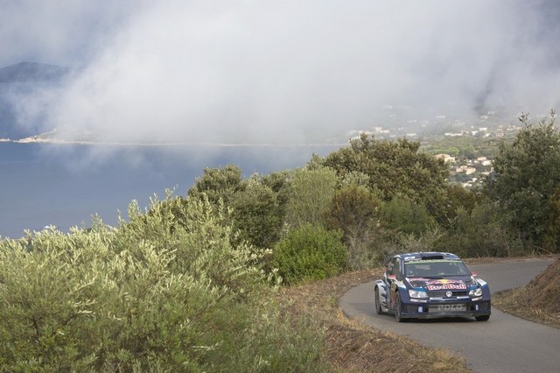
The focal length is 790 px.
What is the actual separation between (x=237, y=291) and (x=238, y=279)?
0.14 meters

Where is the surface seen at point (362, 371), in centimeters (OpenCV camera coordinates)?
(113, 252, 1079)

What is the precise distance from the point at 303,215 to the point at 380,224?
909 cm

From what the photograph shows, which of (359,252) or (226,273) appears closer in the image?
(226,273)

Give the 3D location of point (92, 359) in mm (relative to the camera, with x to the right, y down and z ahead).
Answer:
(-1533, 1411, 6477)

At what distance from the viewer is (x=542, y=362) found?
1187cm

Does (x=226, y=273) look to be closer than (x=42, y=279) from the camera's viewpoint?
No

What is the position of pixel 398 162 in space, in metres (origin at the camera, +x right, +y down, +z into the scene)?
(8.47, -1.72, 56.62)

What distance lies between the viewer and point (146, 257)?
7.45 metres

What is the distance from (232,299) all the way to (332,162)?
50.7m

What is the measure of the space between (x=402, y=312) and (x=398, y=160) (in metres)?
40.1

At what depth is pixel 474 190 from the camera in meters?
55.2

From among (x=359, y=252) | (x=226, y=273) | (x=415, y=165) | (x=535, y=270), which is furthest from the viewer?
(x=415, y=165)

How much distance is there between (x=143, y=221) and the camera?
31.3ft

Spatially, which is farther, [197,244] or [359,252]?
[359,252]

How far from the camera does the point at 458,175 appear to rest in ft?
246

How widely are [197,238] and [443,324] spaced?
9.56 m

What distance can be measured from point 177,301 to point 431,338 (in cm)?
877

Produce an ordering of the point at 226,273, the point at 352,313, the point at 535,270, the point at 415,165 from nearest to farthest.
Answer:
the point at 226,273 → the point at 352,313 → the point at 535,270 → the point at 415,165

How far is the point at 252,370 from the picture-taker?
762 centimetres

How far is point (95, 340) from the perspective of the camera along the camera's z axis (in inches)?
269

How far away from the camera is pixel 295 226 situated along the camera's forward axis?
144ft

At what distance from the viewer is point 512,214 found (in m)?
36.8
